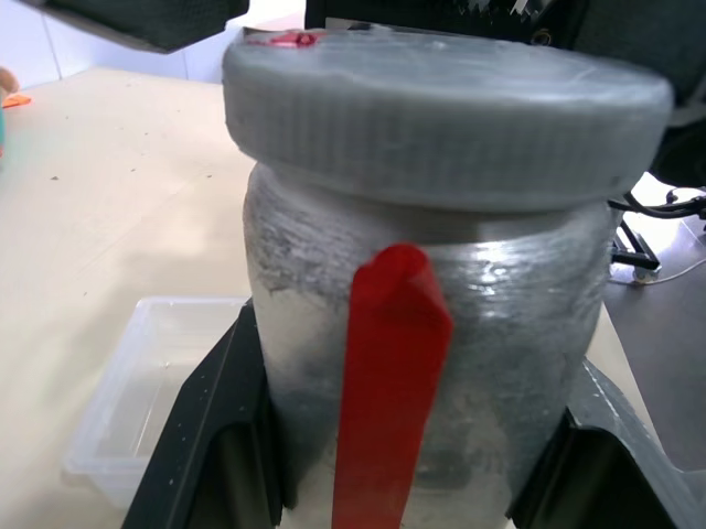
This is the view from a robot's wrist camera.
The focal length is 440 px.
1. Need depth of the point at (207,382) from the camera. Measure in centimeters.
6.4 cm
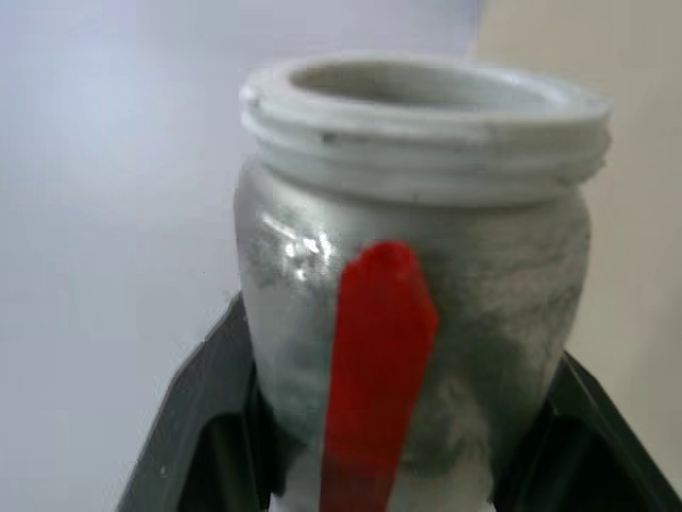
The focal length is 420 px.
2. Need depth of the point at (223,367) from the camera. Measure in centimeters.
6.1 cm
